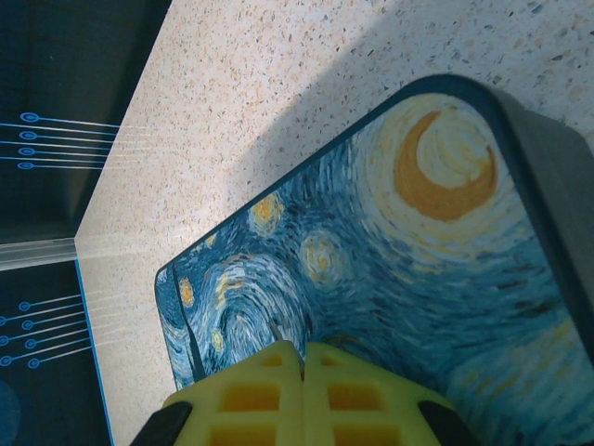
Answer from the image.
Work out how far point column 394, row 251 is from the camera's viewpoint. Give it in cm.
7.5 cm
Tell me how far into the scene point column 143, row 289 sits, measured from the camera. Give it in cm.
43.0 cm
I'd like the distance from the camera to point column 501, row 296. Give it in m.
0.061 m
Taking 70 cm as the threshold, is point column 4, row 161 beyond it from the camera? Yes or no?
No
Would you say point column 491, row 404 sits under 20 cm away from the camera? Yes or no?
Yes
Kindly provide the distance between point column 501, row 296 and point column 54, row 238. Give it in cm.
86.1 cm
